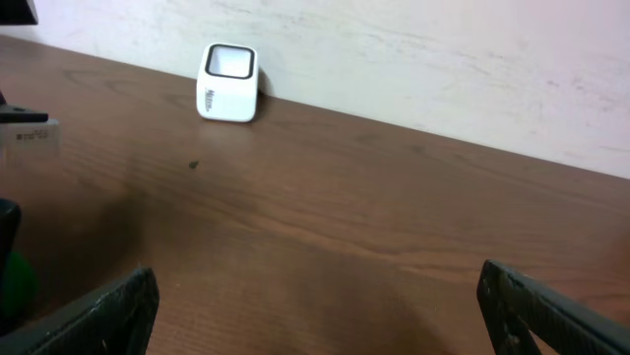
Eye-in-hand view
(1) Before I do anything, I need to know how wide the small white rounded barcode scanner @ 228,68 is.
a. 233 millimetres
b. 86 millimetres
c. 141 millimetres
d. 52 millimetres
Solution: b
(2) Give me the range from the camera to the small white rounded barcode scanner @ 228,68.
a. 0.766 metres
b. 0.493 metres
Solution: b
